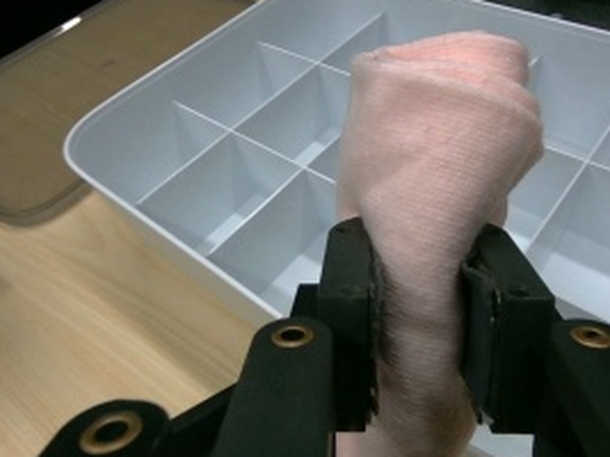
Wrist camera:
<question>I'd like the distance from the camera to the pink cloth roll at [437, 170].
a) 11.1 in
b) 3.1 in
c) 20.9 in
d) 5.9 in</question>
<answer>b</answer>
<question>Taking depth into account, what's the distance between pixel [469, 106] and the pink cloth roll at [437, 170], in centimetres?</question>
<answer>1.1 cm</answer>
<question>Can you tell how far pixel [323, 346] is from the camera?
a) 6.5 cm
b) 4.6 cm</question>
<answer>a</answer>
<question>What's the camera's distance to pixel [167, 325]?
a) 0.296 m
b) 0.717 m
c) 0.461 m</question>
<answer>a</answer>
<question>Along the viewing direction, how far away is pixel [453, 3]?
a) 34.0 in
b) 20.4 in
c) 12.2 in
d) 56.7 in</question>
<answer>c</answer>
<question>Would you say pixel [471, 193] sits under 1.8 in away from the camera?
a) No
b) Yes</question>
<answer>a</answer>
